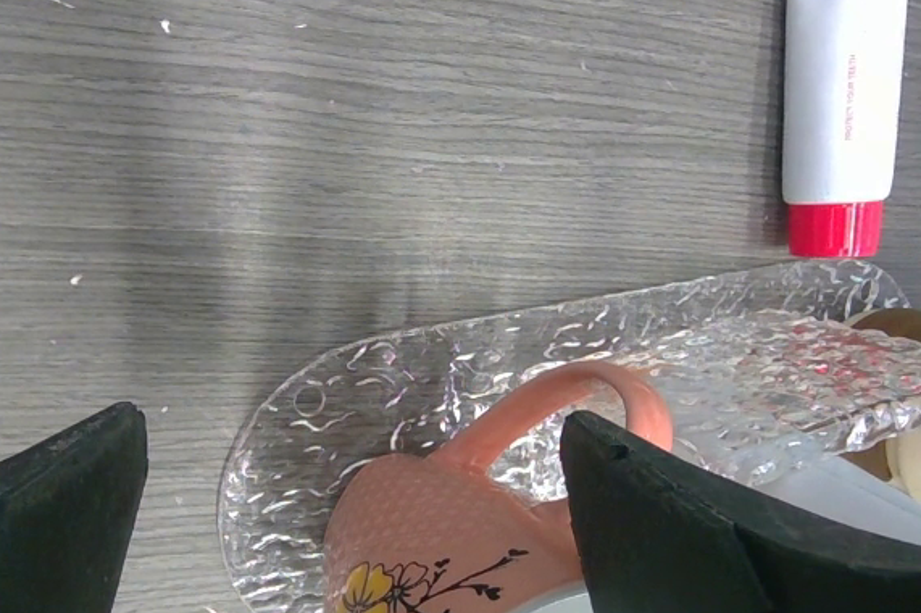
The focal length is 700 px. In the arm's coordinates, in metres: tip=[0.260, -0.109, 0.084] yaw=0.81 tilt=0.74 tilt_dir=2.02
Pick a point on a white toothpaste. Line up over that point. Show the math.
White toothpaste: pixel (831, 155)
Going straight down, the gripper lands at: (284, 354)
Offset right in the picture ≈ 0.185 m
Offset up in the picture ≈ 0.061 m
Picture right, in the arm's axes = (cos(yaw), sin(yaw)) = (cos(0.81), sin(0.81)) = (0.689, 0.724)
Picture up, in the arm's axes = (-sin(yaw), cos(yaw)) = (-0.724, 0.689)
Move = offset right × picture right + offset up × picture up = 0.185 × (0.689, 0.724) + 0.061 × (-0.724, 0.689) = (0.083, 0.176) m
Goal = tip + move = (0.260, -0.109) + (0.083, 0.176) = (0.343, 0.067) m
Distance to move = √(0.083² + 0.176²) = 0.195 m
Already lined up (within 0.02 m)? 0.195 ≥ 0.02, so no
